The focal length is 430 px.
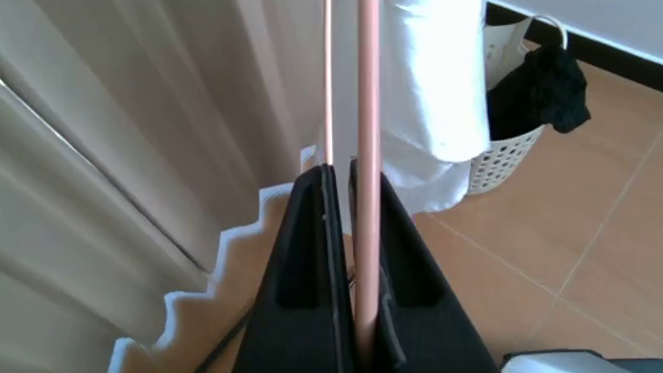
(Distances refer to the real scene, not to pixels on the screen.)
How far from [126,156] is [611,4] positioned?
144.1 cm

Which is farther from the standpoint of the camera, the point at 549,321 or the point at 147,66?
the point at 549,321

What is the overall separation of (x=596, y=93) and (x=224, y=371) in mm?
1439

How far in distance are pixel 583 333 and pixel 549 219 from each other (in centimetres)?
31.5

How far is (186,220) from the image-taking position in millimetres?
1042

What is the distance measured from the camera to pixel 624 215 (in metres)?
1.204

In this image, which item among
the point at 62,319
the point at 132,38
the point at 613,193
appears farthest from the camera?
the point at 613,193

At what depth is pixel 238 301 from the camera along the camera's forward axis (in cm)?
120.1

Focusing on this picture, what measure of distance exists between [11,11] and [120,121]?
0.246 m

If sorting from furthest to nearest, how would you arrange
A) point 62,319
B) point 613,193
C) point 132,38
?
point 613,193 > point 62,319 > point 132,38

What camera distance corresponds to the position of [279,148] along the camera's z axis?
118.9 cm

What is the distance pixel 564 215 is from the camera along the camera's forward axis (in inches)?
48.22

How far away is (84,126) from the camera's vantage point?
708 millimetres

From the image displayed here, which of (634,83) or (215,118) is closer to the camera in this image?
(215,118)

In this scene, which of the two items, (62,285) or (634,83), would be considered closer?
(62,285)

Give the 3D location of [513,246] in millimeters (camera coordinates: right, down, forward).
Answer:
(497, 166, 1192)

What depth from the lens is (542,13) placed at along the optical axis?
1.510 m

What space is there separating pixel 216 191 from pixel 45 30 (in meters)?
0.561

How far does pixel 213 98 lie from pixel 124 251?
1.352ft

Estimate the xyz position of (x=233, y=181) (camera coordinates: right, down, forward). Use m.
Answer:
(-0.260, -0.014, 1.112)

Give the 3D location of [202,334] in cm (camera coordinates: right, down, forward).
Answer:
(-36.4, 41.4, 116.1)

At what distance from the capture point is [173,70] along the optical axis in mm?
787

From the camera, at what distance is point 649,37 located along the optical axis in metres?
1.334
